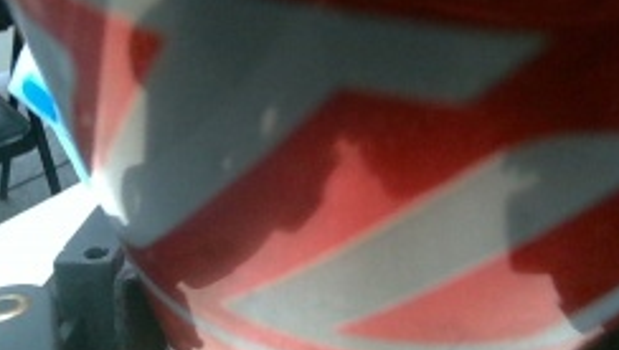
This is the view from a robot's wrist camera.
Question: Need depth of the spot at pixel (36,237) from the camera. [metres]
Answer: 0.456 metres.

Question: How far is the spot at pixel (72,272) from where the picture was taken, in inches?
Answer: 2.9 inches.

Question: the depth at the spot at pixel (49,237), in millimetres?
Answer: 458 millimetres.

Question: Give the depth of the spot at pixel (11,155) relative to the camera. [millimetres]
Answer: 1025 millimetres.

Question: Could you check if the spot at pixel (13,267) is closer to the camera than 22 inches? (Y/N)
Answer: Y.

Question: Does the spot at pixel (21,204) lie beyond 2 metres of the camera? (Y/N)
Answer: N.

